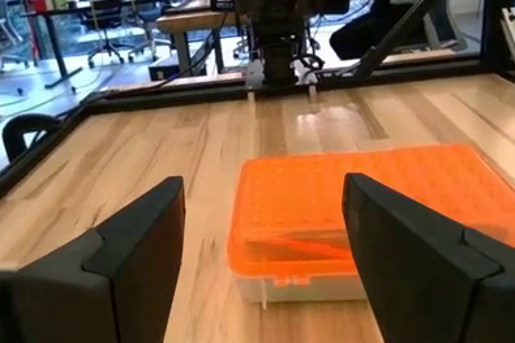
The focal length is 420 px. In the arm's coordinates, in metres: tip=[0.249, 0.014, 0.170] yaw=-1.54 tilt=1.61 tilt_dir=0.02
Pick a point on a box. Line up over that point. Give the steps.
Box: at (312, 196)
Where the gripper would land: below the image
Error right in the image: about 0.040 m
Error up in the image: about 0.191 m
Image right, in the arm's axes = (cos(yaw), sin(yaw)) = (cos(-1.54), sin(-1.54)) = (0.031, -1.000)
Image up, in the arm's axes = (-sin(yaw), cos(yaw)) = (1.000, 0.031)
Move = error right * image right + error up * image up = 0.040 * (0.031, -1.000) + 0.191 * (1.000, 0.031) = (0.192, -0.034) m
Goal = tip + move = (0.249, 0.014) + (0.192, -0.034) = (0.441, -0.020) m
Length of the move = sqrt(0.192^2 + (-0.034)^2) = 0.195 m
Lined up before the move (within 0.02 m)? 0.195 >= 0.02, so no
